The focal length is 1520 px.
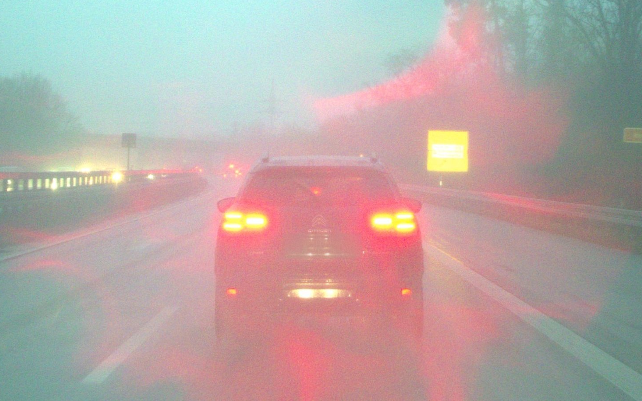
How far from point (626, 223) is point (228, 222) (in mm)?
23932

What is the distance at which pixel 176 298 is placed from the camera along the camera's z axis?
39.0ft

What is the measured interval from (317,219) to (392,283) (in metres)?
0.78

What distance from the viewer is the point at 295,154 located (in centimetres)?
1180

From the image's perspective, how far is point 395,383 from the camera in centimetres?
1170

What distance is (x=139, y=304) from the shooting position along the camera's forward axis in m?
11.9

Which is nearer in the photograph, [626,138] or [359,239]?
[359,239]

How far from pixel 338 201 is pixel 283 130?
695mm

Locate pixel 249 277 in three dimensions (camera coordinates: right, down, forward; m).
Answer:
(-0.56, 0.60, 11.90)

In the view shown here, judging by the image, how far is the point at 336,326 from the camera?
11819mm

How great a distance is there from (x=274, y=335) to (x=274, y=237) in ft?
2.50

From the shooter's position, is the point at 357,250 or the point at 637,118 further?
the point at 637,118

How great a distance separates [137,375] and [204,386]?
2.04 ft

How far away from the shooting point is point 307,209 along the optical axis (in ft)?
38.7

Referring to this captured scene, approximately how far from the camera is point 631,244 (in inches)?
1356

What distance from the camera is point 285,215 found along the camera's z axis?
1179 centimetres

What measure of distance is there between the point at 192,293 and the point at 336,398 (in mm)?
1382

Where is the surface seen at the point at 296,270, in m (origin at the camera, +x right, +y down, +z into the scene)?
(-0.19, 0.54, 11.75)

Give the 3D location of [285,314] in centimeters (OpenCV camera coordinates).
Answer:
(-28, 88, 1186)

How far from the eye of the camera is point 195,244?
1184cm
